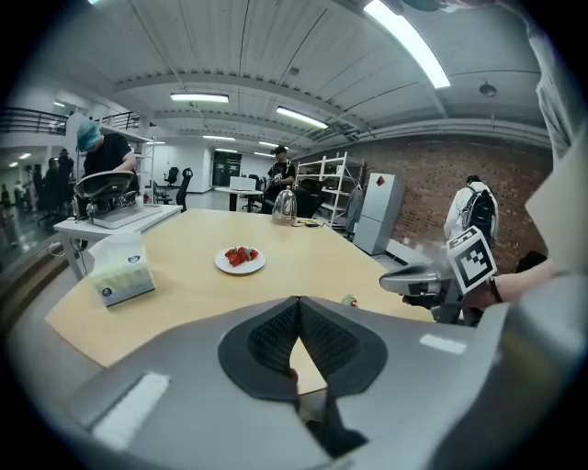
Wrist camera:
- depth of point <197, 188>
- 490 centimetres
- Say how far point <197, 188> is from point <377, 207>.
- 627 centimetres
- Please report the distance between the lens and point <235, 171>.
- 477 centimetres
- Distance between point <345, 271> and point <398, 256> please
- 271 centimetres
